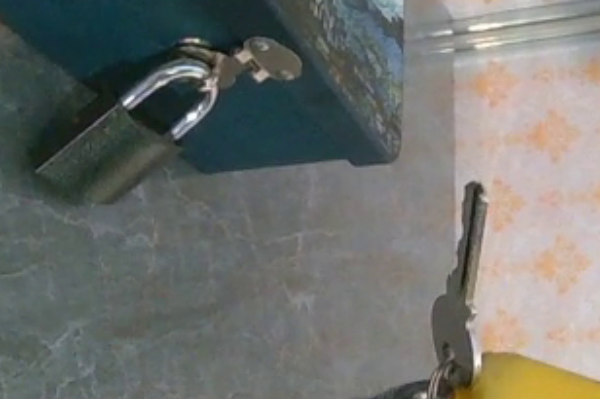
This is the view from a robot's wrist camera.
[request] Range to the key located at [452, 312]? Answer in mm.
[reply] 137 mm.
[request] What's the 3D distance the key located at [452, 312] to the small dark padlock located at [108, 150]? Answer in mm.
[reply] 115 mm.
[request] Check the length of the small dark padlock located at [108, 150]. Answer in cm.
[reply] 5.3 cm.
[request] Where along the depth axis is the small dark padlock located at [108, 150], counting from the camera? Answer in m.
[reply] 0.205 m.
